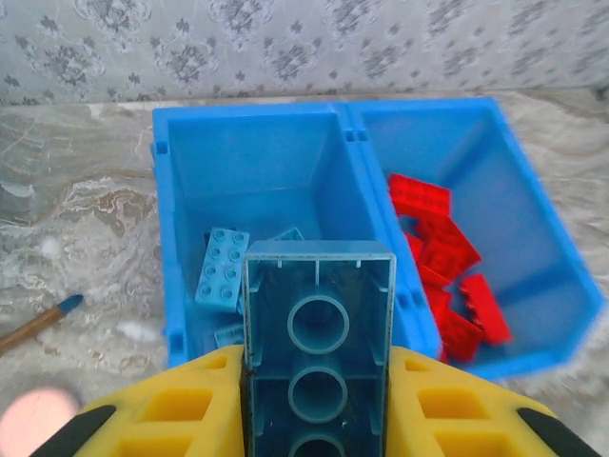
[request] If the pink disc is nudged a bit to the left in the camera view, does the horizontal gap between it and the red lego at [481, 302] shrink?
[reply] no
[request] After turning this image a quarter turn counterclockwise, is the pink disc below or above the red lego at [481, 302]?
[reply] below
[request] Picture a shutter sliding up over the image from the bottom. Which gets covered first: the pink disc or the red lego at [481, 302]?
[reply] the pink disc
